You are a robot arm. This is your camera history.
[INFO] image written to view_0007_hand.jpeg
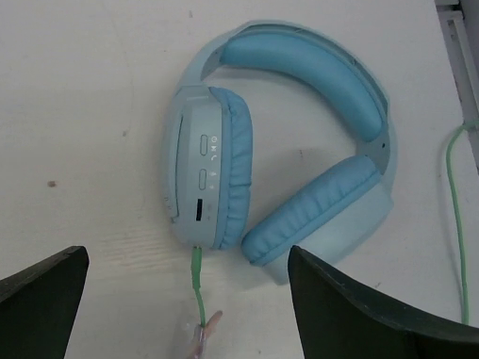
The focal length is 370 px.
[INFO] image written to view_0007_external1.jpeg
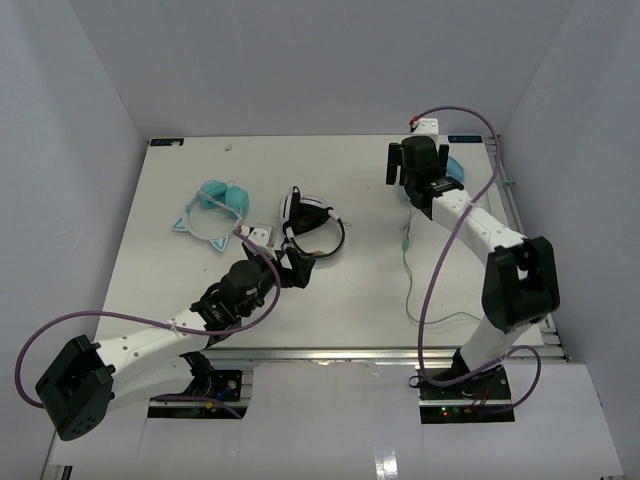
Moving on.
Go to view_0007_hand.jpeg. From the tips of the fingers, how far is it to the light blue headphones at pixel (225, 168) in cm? 9.3
